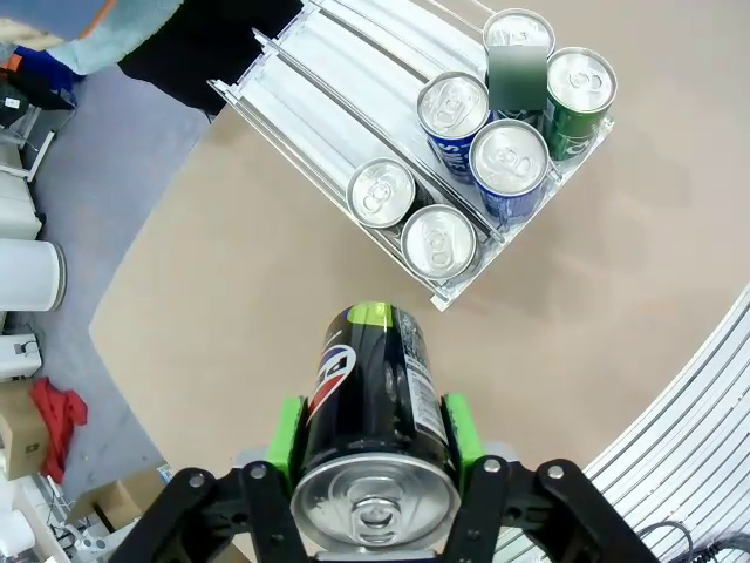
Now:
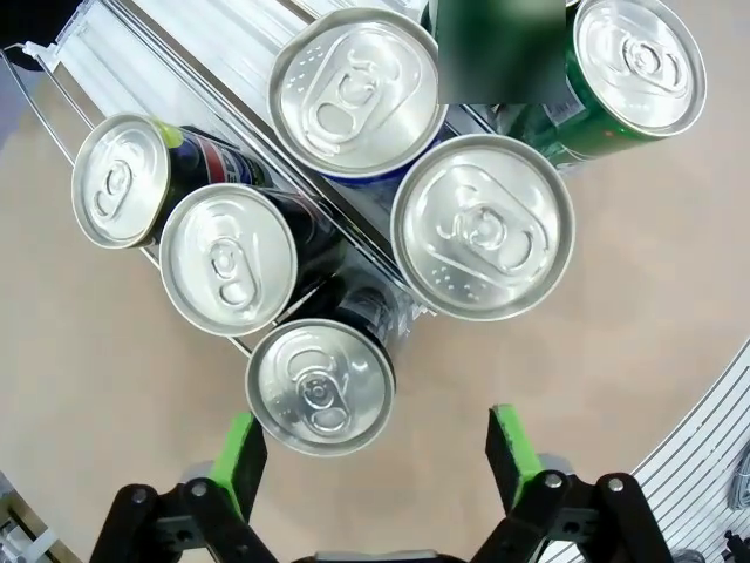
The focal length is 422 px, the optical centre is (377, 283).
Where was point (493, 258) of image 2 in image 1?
[514, 169]
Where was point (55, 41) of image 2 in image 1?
[237, 83]
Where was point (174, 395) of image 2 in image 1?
[322, 323]
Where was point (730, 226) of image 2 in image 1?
[716, 197]
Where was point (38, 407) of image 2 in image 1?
[196, 346]
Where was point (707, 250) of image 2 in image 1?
[698, 214]
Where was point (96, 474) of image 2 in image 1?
[239, 399]
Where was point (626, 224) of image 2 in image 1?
[631, 197]
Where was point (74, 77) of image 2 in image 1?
[256, 108]
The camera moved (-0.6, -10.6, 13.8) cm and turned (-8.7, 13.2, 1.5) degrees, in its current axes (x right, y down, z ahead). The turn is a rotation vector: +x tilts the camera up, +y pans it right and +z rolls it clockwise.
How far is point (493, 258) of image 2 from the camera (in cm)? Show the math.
Match in image 1: (514, 169)
Lens distortion: too large to triangulate
Estimated depth ~ 11.4 cm
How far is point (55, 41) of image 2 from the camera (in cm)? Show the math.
Match in image 1: (237, 83)
Lens distortion: too large to triangulate
Estimated depth ~ 23.9 cm
